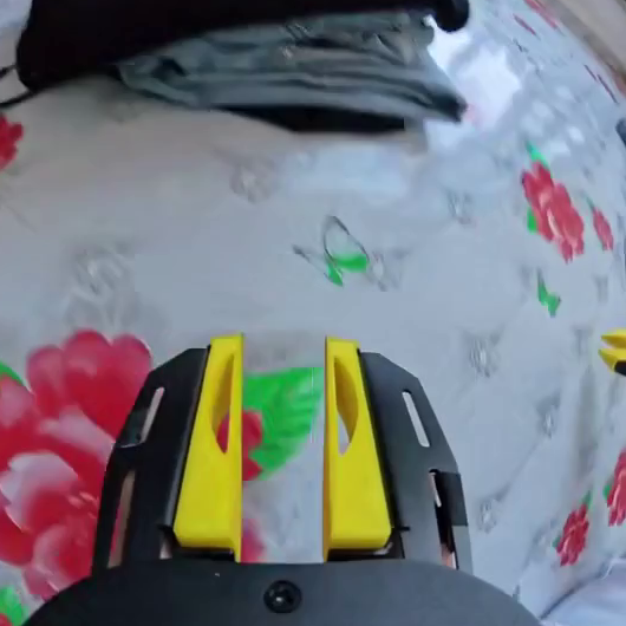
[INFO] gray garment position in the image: <298, 67>
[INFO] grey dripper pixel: no grey dripper in view
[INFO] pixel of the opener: can't see any opener
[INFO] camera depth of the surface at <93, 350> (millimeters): 154
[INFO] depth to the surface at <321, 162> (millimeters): 229
